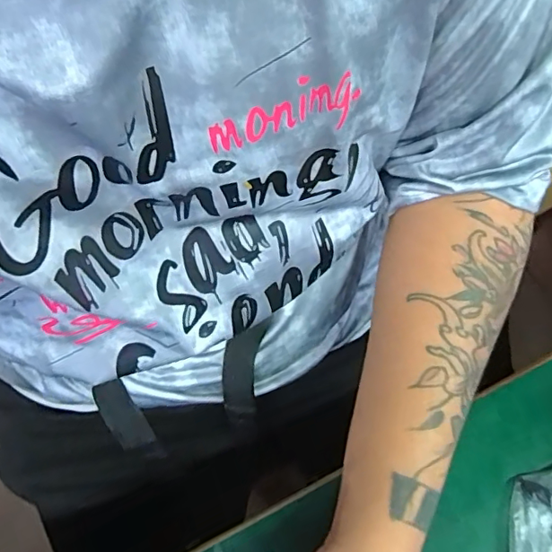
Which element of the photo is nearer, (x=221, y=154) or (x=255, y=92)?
(x=255, y=92)

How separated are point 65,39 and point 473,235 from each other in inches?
9.33

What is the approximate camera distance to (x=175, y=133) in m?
0.229

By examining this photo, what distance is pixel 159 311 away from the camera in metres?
0.306

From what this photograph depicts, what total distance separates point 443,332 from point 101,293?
191 millimetres

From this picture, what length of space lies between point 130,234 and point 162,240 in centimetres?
1.9

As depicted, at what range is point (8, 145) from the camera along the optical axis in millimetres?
215

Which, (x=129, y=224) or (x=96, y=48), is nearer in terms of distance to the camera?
(x=96, y=48)

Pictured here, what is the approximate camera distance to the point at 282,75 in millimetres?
206

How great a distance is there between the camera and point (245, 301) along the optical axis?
1.087 feet

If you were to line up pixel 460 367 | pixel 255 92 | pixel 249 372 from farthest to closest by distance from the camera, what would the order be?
pixel 249 372, pixel 460 367, pixel 255 92

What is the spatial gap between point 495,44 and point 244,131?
12.3 cm

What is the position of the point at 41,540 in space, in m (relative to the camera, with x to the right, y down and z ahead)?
(-0.442, 0.501, 1.038)

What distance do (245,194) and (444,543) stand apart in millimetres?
236

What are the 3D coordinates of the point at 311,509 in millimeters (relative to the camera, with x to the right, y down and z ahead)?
(22, 139, 315)

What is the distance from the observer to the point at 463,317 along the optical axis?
298 millimetres

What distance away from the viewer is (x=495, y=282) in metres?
0.305

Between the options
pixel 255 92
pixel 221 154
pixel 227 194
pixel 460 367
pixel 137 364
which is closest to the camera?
pixel 255 92

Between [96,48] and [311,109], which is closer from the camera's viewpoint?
[96,48]

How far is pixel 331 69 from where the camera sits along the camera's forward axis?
204 mm

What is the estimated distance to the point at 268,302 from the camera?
34.2 centimetres

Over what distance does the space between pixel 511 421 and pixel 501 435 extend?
0.037 feet

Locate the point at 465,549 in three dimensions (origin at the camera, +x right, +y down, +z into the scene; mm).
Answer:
(112, 160, 306)
